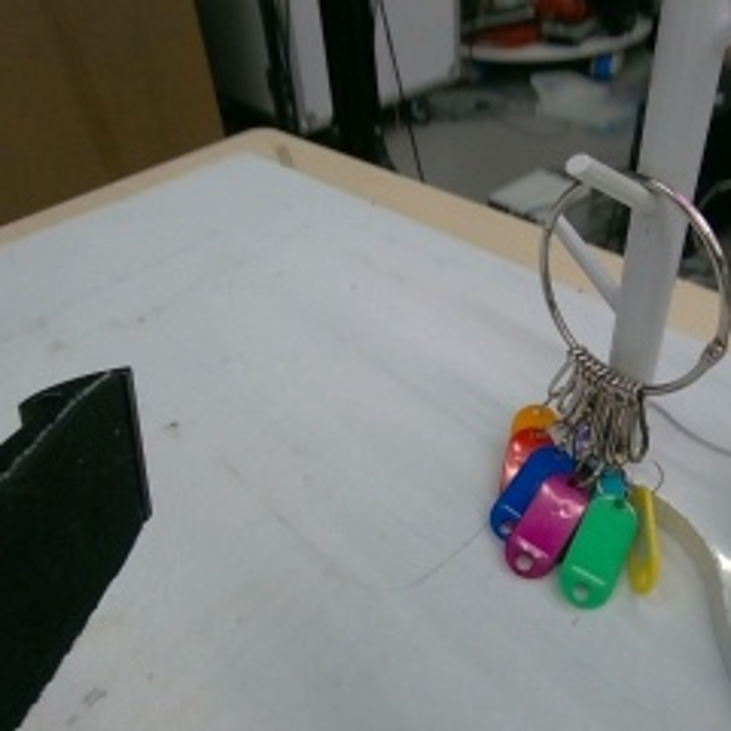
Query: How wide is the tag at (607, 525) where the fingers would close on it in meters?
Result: Probably around 0.021 m.
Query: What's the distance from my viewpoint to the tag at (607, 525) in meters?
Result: About 0.265 m.
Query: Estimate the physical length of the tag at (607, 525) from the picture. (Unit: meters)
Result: Around 0.048 m long.
